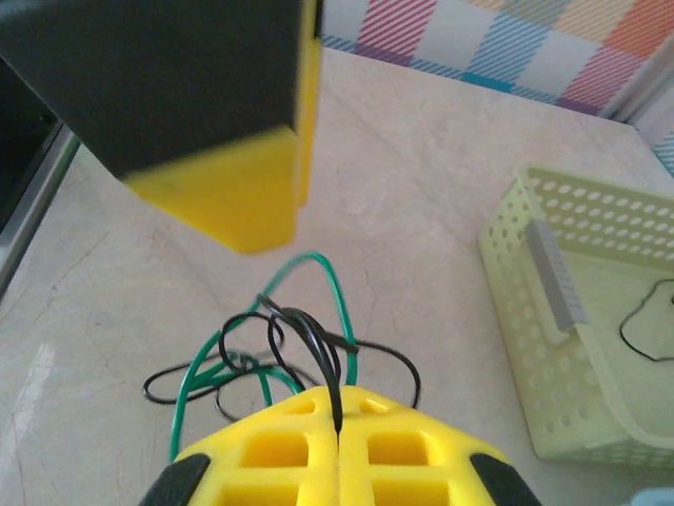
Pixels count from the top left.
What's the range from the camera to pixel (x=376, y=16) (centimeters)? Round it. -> 55
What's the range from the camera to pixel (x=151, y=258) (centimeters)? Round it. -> 28
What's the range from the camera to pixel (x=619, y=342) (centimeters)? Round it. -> 35
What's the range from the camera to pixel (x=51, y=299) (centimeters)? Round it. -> 24
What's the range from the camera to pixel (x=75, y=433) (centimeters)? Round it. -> 21
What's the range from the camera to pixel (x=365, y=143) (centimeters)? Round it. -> 42
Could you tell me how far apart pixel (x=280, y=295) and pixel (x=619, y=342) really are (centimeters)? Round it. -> 29
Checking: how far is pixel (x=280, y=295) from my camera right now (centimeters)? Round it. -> 29
